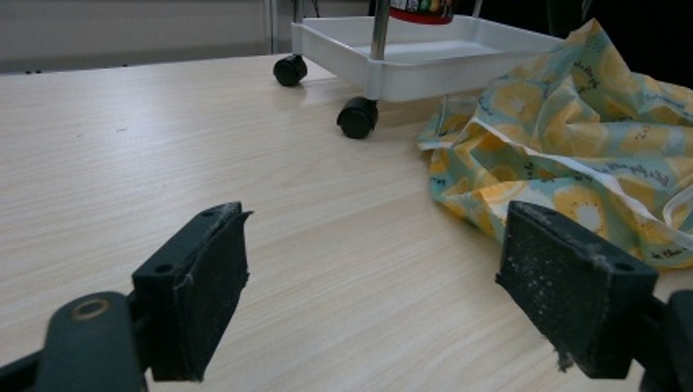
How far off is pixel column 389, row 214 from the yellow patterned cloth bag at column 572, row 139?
13.7 centimeters

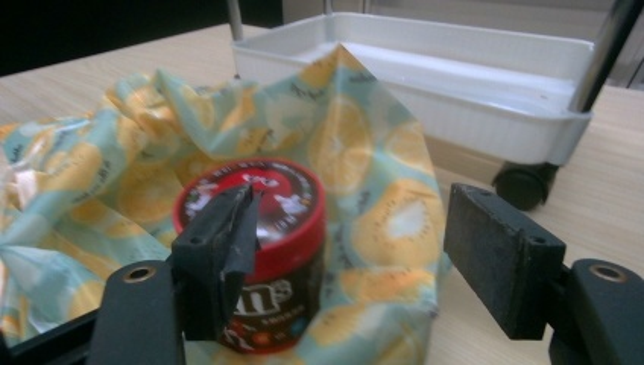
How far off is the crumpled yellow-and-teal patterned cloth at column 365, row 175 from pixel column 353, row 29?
36.0 centimeters

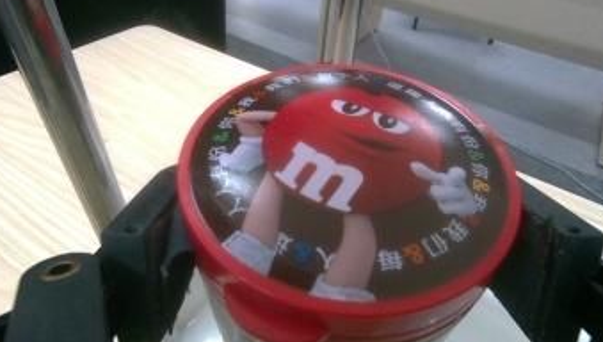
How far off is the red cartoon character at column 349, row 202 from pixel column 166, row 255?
3.5 centimeters

